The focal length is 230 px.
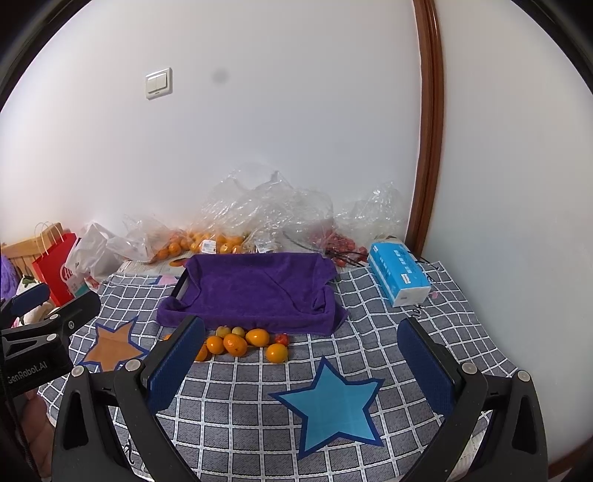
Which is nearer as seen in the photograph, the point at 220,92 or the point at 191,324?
the point at 191,324

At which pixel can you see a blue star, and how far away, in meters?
[333, 406], 0.268 meters

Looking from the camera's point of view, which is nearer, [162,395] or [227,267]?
[162,395]

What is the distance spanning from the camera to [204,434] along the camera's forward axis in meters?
0.22

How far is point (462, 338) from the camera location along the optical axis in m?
0.34

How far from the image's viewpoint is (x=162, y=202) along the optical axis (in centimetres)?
61.9

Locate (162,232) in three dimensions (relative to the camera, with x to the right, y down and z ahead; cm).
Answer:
(-38.3, -5.5, 54.9)

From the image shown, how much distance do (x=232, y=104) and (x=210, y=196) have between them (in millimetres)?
263

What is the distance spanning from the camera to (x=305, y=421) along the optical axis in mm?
249

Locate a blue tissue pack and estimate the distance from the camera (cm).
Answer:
(398,276), 42.7 cm

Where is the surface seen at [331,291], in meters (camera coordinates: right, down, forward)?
(0.058, 0.076, 0.436)

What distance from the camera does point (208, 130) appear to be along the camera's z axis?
529mm

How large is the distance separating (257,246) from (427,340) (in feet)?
1.73

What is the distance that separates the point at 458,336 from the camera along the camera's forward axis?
34.6 centimetres

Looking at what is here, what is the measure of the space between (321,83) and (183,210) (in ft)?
1.81

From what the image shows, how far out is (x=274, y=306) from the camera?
444 millimetres

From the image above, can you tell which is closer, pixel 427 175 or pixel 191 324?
pixel 191 324

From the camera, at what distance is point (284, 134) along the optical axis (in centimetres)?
55.9

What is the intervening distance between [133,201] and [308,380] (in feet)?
2.42
